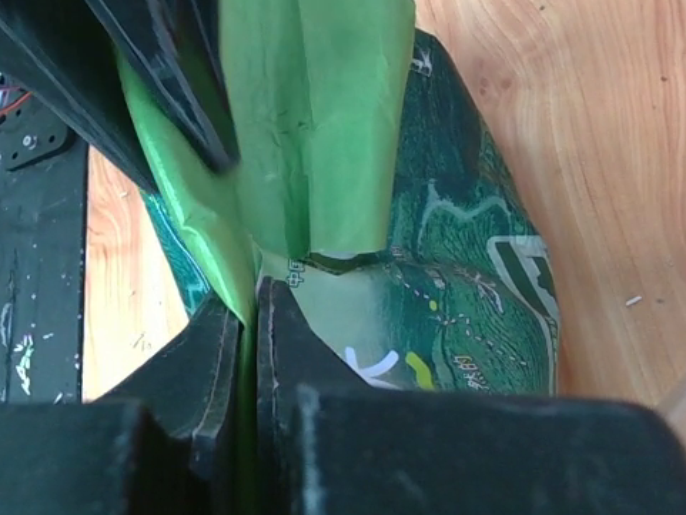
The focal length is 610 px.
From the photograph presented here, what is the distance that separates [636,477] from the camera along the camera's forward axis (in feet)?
0.11

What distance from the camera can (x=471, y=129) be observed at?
21.8 centimetres

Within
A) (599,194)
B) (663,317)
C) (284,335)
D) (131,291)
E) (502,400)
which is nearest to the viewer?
(502,400)

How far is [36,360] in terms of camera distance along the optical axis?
383mm

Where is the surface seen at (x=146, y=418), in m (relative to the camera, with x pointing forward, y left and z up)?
(0.038, 0.013, -0.010)

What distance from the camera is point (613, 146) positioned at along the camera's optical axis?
289 millimetres

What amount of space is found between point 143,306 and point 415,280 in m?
0.24

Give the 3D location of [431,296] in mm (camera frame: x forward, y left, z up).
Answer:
(177, -24, -10)

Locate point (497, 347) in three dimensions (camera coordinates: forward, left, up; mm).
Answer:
(187, -43, -26)

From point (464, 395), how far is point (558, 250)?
26.4 centimetres

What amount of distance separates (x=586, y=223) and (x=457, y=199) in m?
0.11

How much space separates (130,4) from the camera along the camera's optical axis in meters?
0.11

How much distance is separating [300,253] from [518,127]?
0.19 metres

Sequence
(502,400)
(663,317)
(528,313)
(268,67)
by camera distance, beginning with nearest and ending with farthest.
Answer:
(502,400) → (268,67) → (528,313) → (663,317)

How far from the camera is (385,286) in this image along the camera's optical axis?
170mm

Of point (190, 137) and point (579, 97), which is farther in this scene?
point (579, 97)

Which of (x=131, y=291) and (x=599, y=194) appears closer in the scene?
(x=599, y=194)

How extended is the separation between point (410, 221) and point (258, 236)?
0.06 metres

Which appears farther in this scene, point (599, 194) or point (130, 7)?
point (599, 194)

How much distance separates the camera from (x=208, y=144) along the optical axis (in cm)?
13.7

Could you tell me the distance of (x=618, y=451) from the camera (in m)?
0.04

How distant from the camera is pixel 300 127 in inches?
6.59

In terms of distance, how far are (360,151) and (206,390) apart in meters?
0.10
